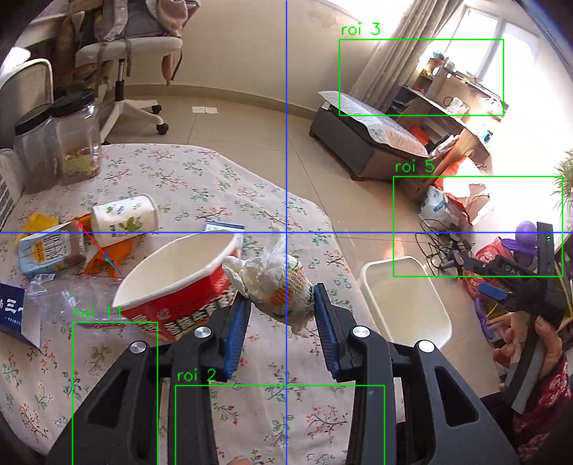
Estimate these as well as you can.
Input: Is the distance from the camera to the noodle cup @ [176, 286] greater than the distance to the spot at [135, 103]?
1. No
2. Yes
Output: 1.
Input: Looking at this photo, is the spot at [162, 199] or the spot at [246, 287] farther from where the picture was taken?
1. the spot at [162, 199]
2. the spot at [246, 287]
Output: 1.
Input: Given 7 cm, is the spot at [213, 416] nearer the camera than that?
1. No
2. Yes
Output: 1.
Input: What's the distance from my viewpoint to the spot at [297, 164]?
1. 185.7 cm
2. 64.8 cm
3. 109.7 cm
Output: 3.
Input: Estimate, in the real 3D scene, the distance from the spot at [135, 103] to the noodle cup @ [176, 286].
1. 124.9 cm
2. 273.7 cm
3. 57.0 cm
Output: 1.
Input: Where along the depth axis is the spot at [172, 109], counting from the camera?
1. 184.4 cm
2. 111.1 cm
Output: 2.
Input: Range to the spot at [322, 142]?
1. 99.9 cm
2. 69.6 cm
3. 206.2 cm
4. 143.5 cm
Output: 4.
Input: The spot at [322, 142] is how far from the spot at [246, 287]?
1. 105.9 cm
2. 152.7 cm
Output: 2.
